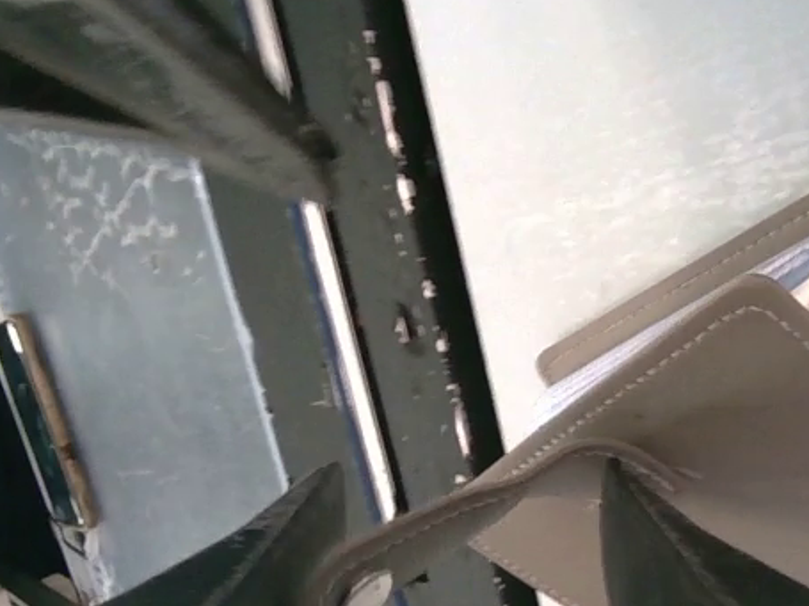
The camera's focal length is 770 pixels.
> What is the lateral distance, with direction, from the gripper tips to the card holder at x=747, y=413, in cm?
right by 4.6
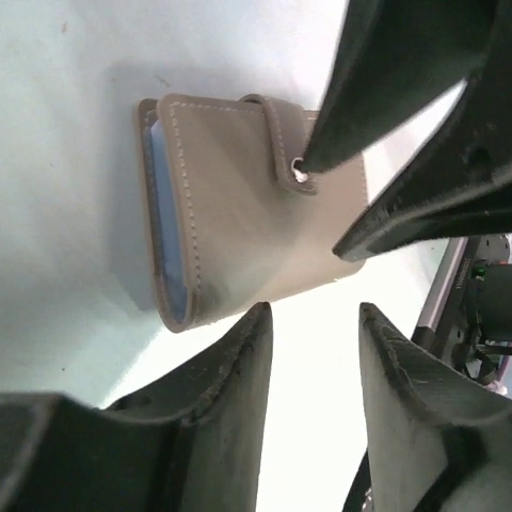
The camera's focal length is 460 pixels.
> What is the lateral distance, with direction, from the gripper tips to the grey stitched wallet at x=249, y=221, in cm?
left by 2.2
